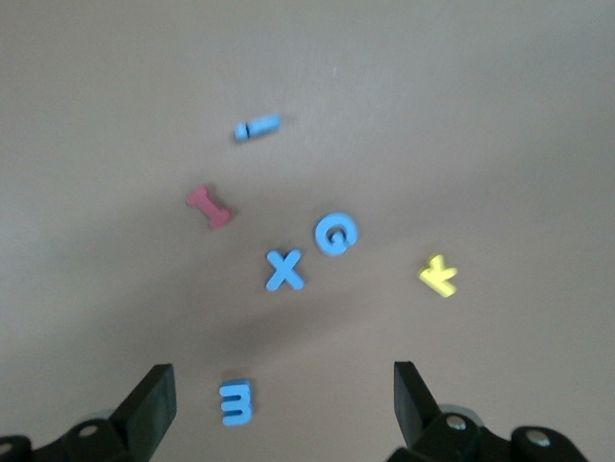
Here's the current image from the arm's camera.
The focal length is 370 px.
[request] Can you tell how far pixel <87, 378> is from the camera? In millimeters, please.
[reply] The depth is 308 mm.
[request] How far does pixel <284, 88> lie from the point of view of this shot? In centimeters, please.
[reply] Estimated at 28.3 cm.
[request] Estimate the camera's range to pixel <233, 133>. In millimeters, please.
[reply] Close to 285 mm.
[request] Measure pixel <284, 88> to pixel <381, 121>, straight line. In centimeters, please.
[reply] Around 8.1 cm, point to point.
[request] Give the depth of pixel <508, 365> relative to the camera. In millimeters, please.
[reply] About 353 mm.
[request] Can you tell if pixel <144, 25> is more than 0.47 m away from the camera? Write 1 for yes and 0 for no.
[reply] 0
